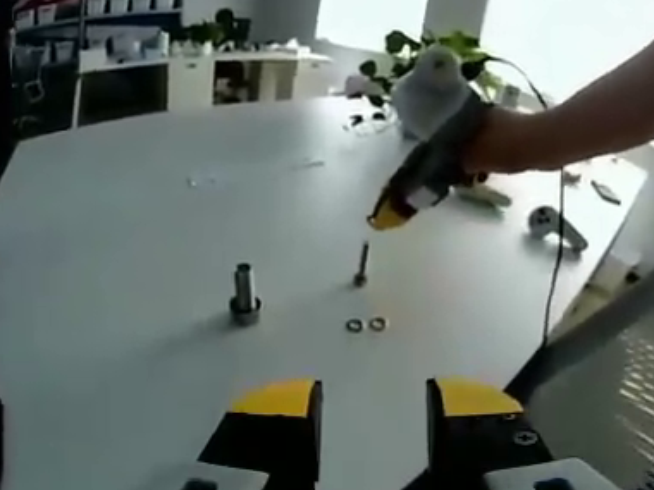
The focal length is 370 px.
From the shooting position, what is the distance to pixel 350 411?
0.992ft

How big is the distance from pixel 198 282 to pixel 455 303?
1.047ft

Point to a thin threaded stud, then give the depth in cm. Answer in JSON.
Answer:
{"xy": [364, 263], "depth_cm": 44.8}

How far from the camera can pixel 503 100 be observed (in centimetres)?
113.6

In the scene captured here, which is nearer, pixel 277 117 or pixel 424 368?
pixel 424 368

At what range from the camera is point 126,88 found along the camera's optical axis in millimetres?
4110

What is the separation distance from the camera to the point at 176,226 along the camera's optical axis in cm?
52.3

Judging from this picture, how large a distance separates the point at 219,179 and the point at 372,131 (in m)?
0.574

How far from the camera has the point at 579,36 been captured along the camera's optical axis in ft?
5.779

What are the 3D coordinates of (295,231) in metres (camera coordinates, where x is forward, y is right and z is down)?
(0.544, -0.048, -0.020)

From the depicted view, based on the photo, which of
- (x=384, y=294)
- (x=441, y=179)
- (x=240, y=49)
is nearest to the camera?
(x=441, y=179)

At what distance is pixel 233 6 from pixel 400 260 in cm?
595.1

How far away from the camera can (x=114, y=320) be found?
13.90 inches

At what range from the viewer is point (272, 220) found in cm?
56.4

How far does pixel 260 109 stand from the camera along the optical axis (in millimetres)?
1179

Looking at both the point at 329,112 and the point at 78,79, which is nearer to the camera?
the point at 329,112

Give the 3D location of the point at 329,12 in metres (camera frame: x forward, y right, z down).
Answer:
(3.916, -0.040, -2.895)

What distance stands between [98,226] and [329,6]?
14.845ft
